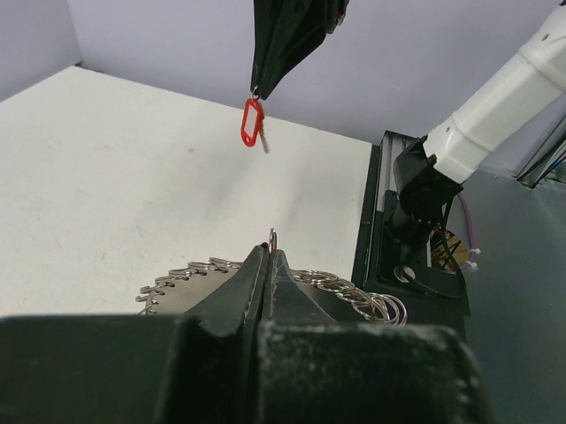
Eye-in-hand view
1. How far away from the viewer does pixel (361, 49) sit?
656 mm
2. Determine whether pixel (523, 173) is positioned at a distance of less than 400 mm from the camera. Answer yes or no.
No
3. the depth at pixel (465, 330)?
437 mm
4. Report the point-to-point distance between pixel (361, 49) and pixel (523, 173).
406 mm
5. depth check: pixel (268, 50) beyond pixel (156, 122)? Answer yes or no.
No
